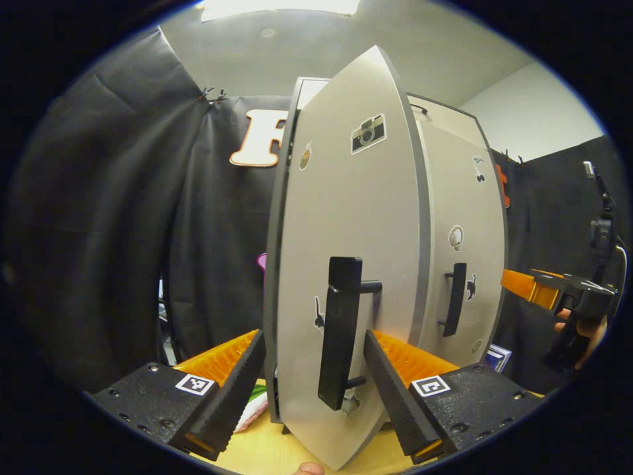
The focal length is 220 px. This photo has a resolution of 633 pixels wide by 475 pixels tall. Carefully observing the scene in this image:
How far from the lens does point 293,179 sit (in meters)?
0.308

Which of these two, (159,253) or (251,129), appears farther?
(251,129)

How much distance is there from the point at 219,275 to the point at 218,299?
3.67 inches

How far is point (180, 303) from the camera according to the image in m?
0.543

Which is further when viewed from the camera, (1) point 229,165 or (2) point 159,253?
(1) point 229,165

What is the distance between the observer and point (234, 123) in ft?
2.150

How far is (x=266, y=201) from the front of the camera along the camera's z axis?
2.135 feet

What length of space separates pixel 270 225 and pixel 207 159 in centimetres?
52.9

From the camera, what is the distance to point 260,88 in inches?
26.78

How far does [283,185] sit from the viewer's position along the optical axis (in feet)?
1.056

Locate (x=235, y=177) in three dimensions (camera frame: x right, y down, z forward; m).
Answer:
(-0.274, -0.231, 0.646)

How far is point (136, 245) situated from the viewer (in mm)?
390

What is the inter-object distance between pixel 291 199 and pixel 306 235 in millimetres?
88

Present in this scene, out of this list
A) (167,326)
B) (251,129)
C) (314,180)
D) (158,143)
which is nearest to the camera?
(314,180)

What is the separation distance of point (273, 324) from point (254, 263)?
14.48 inches

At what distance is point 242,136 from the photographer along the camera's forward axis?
2.140ft

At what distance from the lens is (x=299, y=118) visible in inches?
13.42

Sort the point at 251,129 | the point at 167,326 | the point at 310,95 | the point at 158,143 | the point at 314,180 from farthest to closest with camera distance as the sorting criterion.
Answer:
the point at 251,129 > the point at 167,326 > the point at 158,143 > the point at 310,95 > the point at 314,180

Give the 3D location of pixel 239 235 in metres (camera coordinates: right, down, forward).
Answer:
(-0.248, -0.006, 0.642)

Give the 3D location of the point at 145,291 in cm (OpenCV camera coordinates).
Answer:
(-46.7, 16.4, 41.5)

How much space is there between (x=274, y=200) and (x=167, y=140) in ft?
1.568

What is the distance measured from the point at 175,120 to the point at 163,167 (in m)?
0.187

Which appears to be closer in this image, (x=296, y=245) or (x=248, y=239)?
(x=296, y=245)
